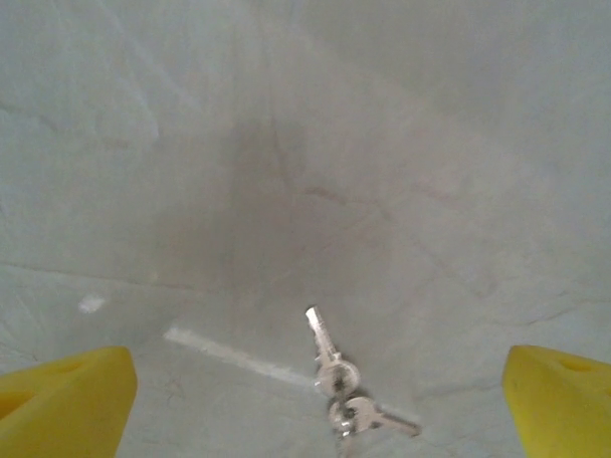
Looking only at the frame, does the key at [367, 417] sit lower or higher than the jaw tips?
lower
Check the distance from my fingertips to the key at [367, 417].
89 mm
